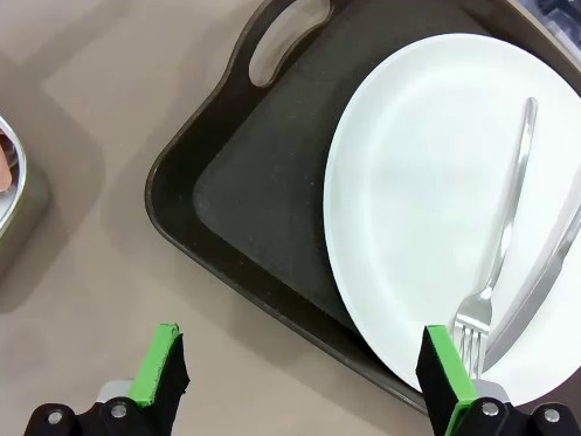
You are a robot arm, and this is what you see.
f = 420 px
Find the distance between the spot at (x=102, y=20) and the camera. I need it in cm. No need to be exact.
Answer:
The spot at (x=102, y=20) sits 25 centimetres from the camera.
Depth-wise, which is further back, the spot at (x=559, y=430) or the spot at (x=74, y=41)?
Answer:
Between the spot at (x=74, y=41) and the spot at (x=559, y=430), the one that lies farther from the camera is the spot at (x=74, y=41).
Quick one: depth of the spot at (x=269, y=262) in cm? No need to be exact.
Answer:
The spot at (x=269, y=262) lies at roughly 25 centimetres from the camera.
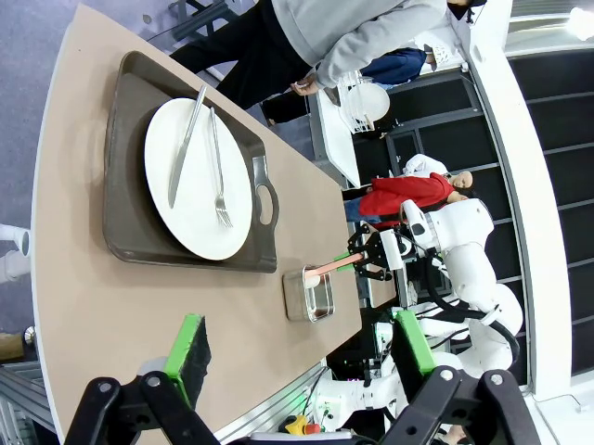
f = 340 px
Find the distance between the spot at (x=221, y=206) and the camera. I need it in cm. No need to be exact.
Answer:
The spot at (x=221, y=206) sits 54 centimetres from the camera.
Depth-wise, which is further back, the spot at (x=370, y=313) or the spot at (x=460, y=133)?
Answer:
Between the spot at (x=460, y=133) and the spot at (x=370, y=313), the one that lies farther from the camera is the spot at (x=460, y=133).
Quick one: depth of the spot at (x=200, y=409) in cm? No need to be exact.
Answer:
The spot at (x=200, y=409) lies at roughly 41 centimetres from the camera.
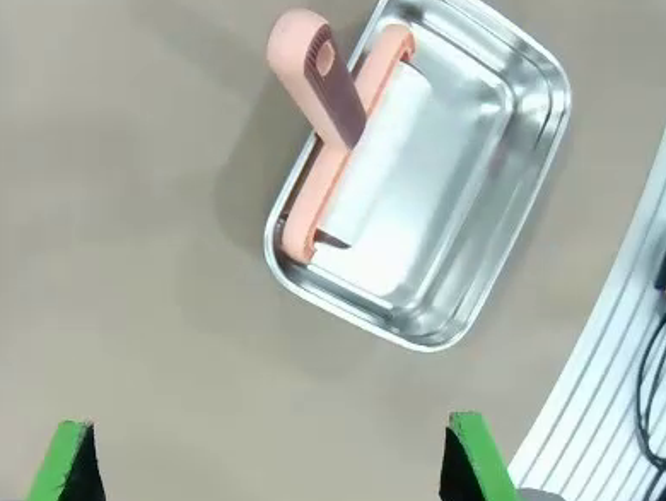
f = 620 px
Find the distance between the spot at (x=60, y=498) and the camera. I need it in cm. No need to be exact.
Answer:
The spot at (x=60, y=498) sits 10 centimetres from the camera.
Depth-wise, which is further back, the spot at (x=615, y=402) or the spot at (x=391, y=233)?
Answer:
Between the spot at (x=391, y=233) and the spot at (x=615, y=402), the one that lies farther from the camera is the spot at (x=615, y=402).
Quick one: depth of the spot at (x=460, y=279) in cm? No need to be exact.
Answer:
The spot at (x=460, y=279) lies at roughly 36 centimetres from the camera.
